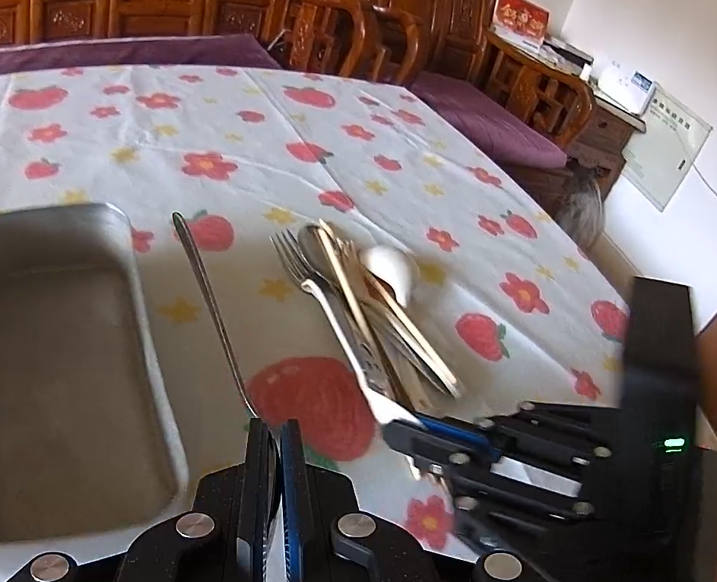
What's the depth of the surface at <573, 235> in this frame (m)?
~1.786 metres.
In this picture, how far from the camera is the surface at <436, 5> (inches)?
~55.0 inches.
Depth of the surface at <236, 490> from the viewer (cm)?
~8.8 centimetres.
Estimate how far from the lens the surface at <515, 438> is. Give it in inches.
~8.5 inches.
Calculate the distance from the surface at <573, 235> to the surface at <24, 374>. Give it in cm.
~193.1 centimetres.
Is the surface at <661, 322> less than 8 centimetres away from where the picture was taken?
No.
